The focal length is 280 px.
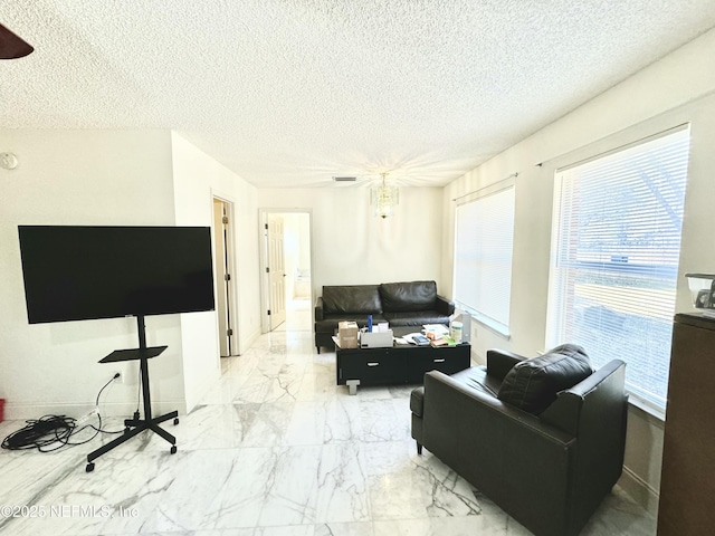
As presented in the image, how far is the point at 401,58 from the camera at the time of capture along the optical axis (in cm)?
148

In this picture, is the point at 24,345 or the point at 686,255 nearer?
the point at 686,255

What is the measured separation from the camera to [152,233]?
79.0 inches

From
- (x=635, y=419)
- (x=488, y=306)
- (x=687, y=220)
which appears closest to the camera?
(x=687, y=220)

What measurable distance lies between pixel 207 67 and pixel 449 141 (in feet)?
6.64

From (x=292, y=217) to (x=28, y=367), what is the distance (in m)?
6.53

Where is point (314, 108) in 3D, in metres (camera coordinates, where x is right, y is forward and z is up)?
(-0.31, 2.01, 1.13)

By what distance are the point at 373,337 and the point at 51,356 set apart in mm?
2754

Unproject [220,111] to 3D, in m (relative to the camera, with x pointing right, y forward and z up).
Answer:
(-0.98, 2.02, 1.12)

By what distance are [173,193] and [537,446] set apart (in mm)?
2920

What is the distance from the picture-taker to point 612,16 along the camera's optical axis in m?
1.21

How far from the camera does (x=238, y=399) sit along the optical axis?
2.72 m

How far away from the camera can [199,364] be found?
2.71 meters

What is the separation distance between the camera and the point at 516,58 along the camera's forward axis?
4.84 ft

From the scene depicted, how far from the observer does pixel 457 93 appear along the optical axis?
1.82 metres

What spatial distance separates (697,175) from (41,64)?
336cm

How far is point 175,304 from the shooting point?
2.10 metres

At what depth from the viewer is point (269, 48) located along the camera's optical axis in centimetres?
140

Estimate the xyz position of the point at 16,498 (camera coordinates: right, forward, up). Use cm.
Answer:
(-202, 167, -136)

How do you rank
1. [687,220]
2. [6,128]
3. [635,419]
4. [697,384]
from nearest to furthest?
[697,384]
[687,220]
[635,419]
[6,128]

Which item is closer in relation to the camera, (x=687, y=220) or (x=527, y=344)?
(x=687, y=220)

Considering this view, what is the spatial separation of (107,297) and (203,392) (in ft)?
4.39

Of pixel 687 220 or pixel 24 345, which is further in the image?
pixel 24 345
